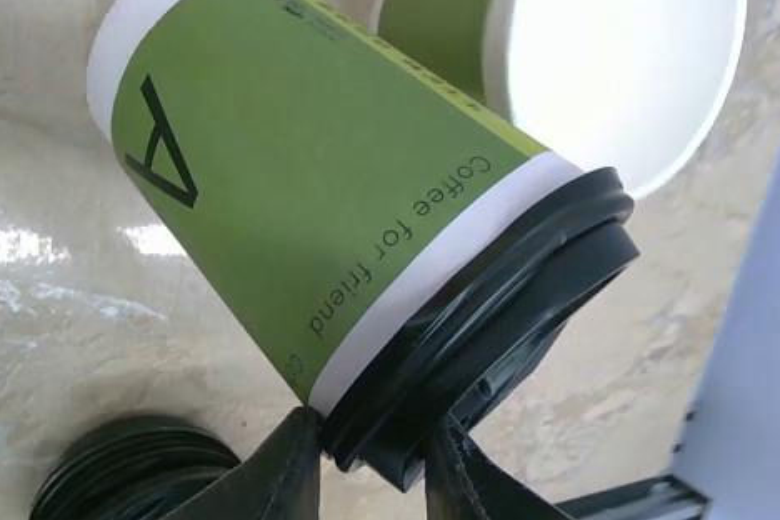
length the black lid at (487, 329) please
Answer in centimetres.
around 7.5 cm
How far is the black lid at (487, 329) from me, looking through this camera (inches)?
around 4.5 in
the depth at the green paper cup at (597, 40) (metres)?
around 0.177 m
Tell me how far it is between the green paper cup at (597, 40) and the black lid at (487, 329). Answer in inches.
around 4.3 in
